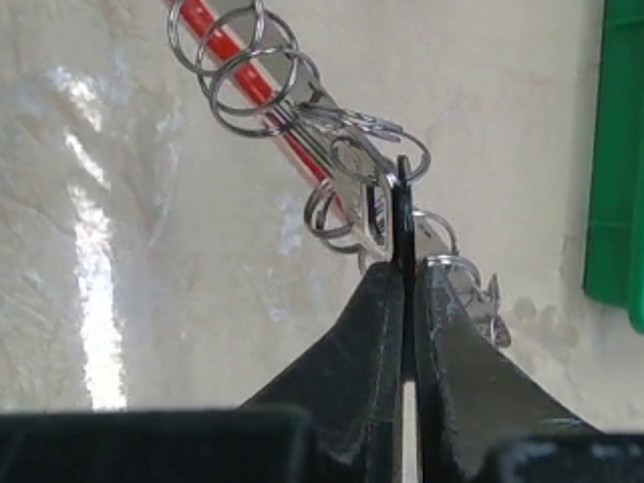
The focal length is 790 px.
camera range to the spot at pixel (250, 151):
39 centimetres
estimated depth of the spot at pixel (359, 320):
11 centimetres
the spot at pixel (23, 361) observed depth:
35 centimetres
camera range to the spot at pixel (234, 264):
39 centimetres
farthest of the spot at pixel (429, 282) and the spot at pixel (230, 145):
the spot at pixel (230, 145)
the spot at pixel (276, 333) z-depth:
40 centimetres
